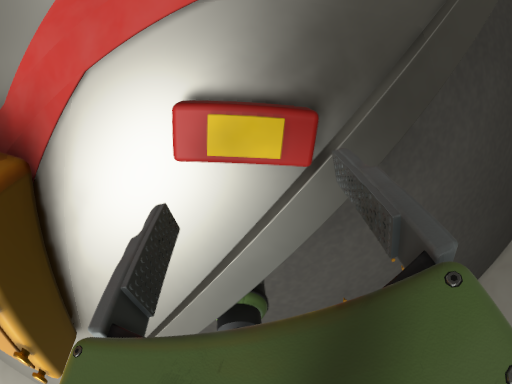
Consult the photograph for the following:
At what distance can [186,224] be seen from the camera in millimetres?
258

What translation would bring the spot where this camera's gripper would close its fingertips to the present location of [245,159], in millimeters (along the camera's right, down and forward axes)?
(-5, -27, 53)

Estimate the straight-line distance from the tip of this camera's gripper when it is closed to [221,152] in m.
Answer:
0.061

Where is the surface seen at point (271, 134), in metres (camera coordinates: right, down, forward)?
(0.012, -0.045, 0.189)

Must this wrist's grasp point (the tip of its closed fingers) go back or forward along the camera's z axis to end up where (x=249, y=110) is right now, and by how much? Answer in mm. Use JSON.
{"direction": "forward", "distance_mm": 35}

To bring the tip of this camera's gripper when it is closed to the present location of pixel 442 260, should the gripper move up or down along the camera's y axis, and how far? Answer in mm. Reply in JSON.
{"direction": "down", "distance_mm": 19}

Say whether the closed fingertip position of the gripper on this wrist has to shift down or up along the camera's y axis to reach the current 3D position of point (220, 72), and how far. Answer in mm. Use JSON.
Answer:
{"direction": "up", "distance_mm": 103}

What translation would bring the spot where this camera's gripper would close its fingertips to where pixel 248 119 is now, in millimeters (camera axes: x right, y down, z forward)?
(-2, -56, 36)

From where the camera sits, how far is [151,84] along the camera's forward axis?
0.622 ft

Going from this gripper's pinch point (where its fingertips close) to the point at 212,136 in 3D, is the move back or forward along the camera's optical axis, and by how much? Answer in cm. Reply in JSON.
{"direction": "forward", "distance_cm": 3.9}

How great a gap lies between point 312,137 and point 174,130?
112 mm

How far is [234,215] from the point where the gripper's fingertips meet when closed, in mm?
116

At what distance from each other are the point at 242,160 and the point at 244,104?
4.6cm

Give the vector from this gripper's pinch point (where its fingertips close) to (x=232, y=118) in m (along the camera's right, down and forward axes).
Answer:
(-0.015, -0.057, 0.034)

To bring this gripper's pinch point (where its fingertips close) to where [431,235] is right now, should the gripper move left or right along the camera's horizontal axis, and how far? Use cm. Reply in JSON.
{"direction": "right", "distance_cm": 5.7}

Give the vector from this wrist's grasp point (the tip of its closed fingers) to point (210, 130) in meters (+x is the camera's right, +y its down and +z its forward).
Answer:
(-0.032, -0.048, 0.037)

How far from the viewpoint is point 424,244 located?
0.061m

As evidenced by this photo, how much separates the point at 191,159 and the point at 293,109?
9.2 cm

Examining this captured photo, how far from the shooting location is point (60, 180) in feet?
0.721

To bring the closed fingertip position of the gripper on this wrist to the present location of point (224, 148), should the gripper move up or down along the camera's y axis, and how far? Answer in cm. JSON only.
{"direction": "up", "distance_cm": 3.5}
